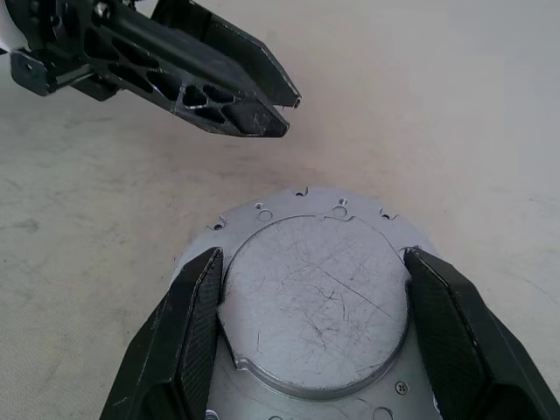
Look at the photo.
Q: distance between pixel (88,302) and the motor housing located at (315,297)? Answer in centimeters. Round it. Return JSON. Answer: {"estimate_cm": 8}
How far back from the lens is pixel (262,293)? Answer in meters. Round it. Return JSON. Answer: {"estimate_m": 0.10}
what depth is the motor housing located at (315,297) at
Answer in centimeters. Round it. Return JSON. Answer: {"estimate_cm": 10}
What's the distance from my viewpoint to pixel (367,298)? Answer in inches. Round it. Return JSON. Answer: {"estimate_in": 4}
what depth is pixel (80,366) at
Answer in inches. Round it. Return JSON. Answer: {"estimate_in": 4}
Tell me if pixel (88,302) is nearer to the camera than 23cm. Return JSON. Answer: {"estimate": true}
